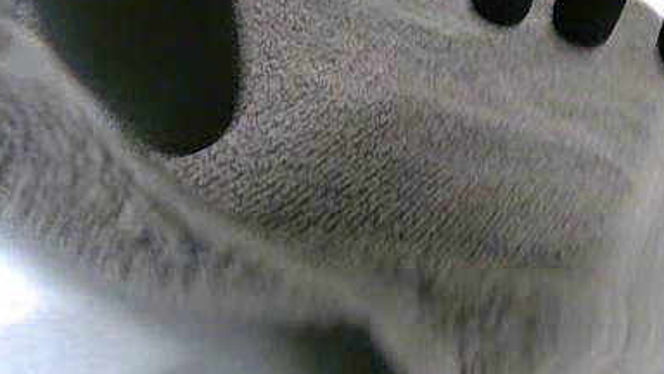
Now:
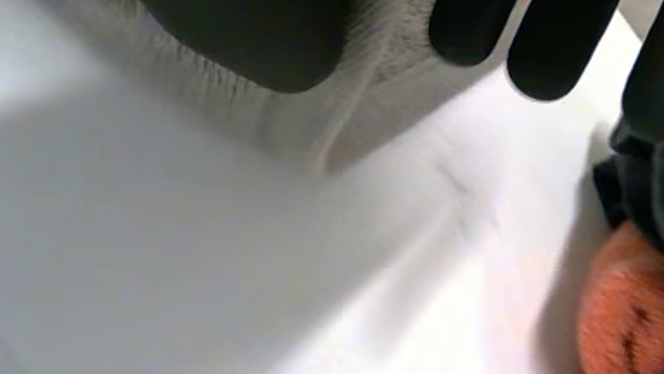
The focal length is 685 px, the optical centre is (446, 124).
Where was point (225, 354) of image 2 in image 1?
out of view
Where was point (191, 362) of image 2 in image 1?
out of view
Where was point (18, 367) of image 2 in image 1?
out of view
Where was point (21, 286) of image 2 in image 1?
out of view
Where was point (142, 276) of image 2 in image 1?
out of view
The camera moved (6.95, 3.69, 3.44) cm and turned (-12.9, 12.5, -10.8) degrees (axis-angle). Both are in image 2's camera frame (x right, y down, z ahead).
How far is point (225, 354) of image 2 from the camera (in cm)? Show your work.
Match in image 1: out of view, so can't triangulate
Depth by eye ≈ 15.7 cm
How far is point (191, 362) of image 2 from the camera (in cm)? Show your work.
Match in image 1: out of view, so can't triangulate
Depth by eye ≈ 15.0 cm
